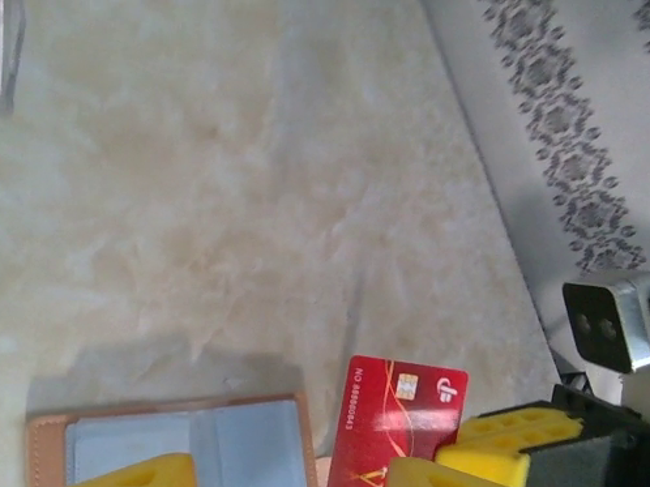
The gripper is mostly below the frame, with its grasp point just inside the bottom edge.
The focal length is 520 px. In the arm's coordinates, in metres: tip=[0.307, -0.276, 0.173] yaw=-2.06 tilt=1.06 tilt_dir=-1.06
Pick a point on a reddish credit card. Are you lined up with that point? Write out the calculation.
Reddish credit card: at (402, 408)
Going straight down, the gripper lands at: (11, 482)
Offset right in the image ≈ 0.121 m
Offset up in the image ≈ 0.033 m
Image right, in the arm's axes = (cos(yaw), sin(yaw)) = (cos(-2.06), sin(-2.06)) = (-0.470, -0.883)
Image up, in the arm's axes = (-sin(yaw), cos(yaw)) = (0.883, -0.470)
Move = offset right × image right + offset up × image up = 0.121 × (-0.470, -0.883) + 0.033 × (0.883, -0.470) = (-0.028, -0.122) m
Goal = tip + move = (0.307, -0.276) + (-0.028, -0.122) = (0.279, -0.398) m
Length of the move = √((-0.028)² + (-0.122)²) = 0.125 m
Lined up (within 0.02 m)? 0.125 ≥ 0.02, so no
